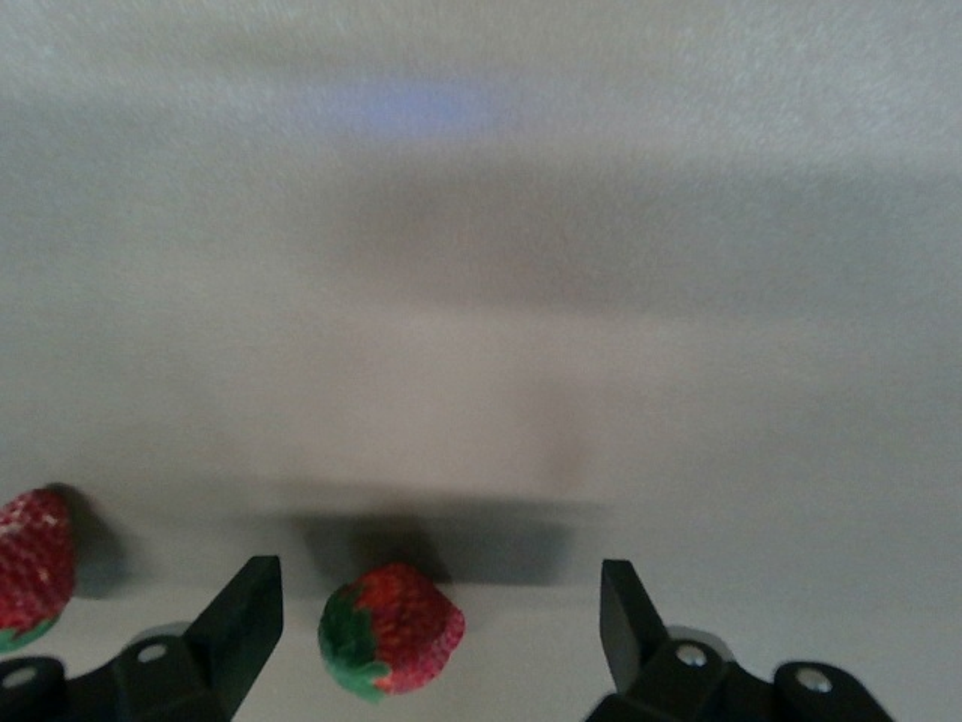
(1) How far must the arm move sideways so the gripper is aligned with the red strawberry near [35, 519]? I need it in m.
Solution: 0.099 metres to the left.
